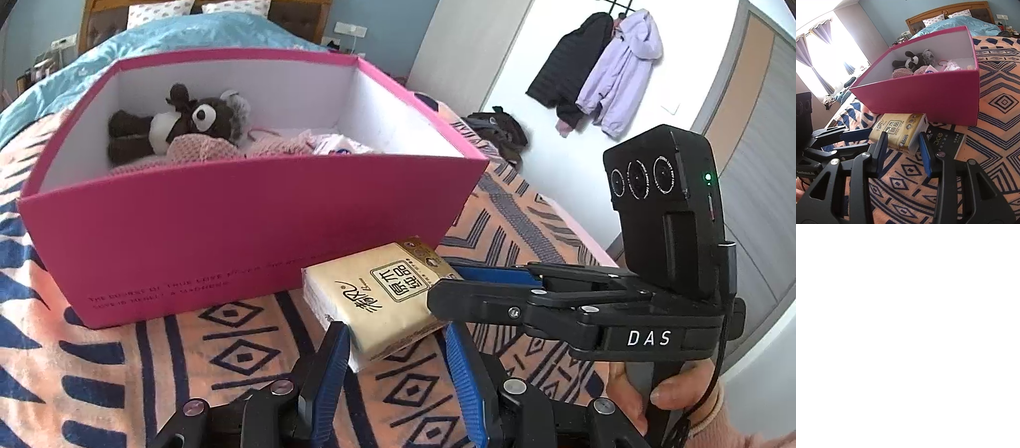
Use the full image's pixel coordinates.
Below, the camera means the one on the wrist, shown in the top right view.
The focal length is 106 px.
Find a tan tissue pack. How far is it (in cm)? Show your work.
Location: (896, 127)
Opposite edges: (893, 148), (904, 113)
Apparent span = √((904 - 893)² + (148 - 113)²) = 37 px
Physical span ≈ 4.7 cm
Depth = focal length · physical span / apparent span = 106 · 4.7 / 37 = 13.5 cm
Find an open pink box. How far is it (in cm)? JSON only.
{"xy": [924, 96], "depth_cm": 14.4}
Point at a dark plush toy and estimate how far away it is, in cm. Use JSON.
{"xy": [915, 60], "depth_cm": 30.3}
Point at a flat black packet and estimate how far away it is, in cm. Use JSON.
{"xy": [944, 143], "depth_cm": 13.7}
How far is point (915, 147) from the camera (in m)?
0.119
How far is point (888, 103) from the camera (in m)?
0.213
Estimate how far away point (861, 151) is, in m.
0.110
